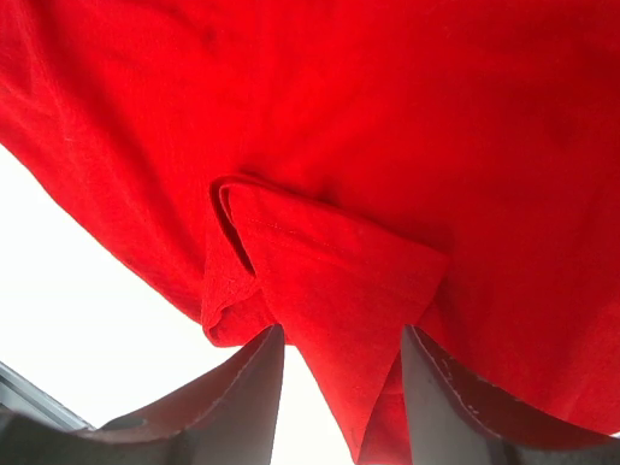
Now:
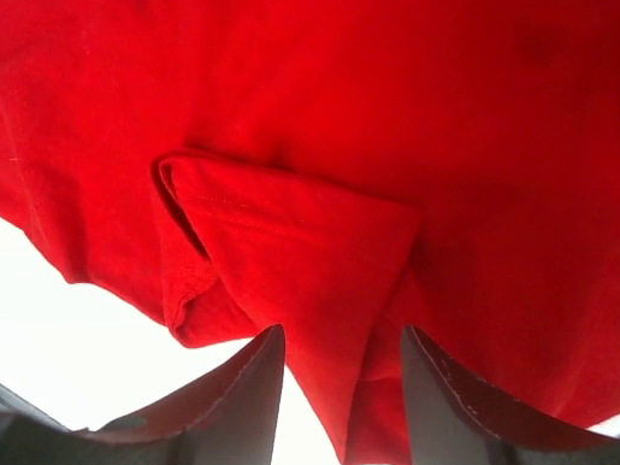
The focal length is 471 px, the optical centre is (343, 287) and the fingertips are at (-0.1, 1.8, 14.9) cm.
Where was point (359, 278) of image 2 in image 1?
[390, 307]
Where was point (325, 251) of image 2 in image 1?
[361, 279]
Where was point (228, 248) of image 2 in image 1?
[273, 267]
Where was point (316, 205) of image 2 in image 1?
[356, 239]
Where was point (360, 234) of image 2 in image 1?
[394, 269]
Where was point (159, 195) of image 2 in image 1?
[215, 214]
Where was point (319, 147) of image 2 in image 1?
[364, 189]
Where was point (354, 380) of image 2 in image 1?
[377, 393]
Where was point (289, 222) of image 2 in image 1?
[331, 251]
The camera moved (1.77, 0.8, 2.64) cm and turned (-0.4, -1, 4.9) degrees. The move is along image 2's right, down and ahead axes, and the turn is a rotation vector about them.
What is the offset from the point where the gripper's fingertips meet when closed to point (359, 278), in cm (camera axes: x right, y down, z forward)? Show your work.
Match in image 1: (390, 307)
Lens distortion: small
Without the rotation = (390, 307) rotated by (0.4, 1, -4.9) degrees = (400, 299)
Disparity in x = 400 − 359 = 41 px
Pixels from centre = 400 − 343 = 57 px
Depth = (focal length × move right − pixels from centre × move ahead) / disparity = (471 × 1.77 − 57 × 2.64) / 41 = (833.67 − 150.48) / 41 = 683.19 / 41 = 16.7 cm
Right of the camera = (x − centre x) × depth / focal length = (359 − 343) × 16.7 / 471 = 0.6 cm
Down from the camera = (y − centre y) × depth / focal length = (278 − 287) × 16.7 / 471 = -0.3 cm
From the fingertips = (right, down, depth) − fingertips = (0.6, -0.3, 16.7) − (-0.1, 1.8, 14.9) = (0.7, -2.1, 1.8) cm
Between the fingers? no
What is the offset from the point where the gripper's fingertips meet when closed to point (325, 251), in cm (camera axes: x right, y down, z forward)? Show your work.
Match in image 1: (361, 279)
Lens distortion: small
Without the rotation = (361, 279) rotated by (0.4, 1, -4.9) degrees = (368, 274)
Disparity in x = 368 − 325 = 43 px
Pixels from centre = 368 − 343 = 25 px
Depth = (focal length × move right − pixels from centre × move ahead) / disparity = (471 × 1.77 − 25 × 2.64) / 43 = (833.67 − 66) / 43 = 767.67 / 43 = 17.9 cm
Right of the camera = (x − centre x) × depth / focal length = (325 − 343) × 17.9 / 471 = -0.7 cm
Down from the camera = (y − centre y) × depth / focal length = (251 − 287) × 17.9 / 471 = -1.4 cm
From the fingertips = (right, down, depth) − fingertips = (-0.7, -1.4, 17.9) − (-0.1, 1.8, 14.9) = (-0.6, -3.2, 3.0) cm
Between the fingers? no
